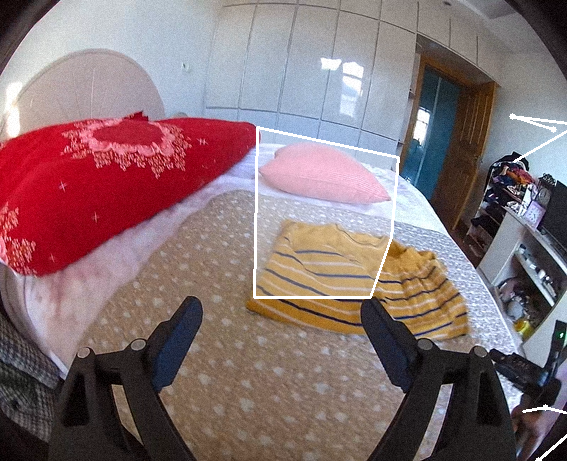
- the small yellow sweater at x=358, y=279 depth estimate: 14 inches
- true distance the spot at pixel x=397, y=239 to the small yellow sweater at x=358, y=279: 12 inches
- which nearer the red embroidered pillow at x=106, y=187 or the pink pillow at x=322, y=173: the red embroidered pillow
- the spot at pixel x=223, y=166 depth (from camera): 29 inches
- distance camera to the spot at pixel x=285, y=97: 73 inches
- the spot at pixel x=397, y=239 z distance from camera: 23 inches
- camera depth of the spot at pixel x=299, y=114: 76 inches
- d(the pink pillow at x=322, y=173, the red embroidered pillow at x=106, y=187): 22 inches
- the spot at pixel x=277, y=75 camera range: 68 inches
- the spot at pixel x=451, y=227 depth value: 87 inches
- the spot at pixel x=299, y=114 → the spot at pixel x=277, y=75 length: 18 inches
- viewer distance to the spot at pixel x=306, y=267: 15 inches
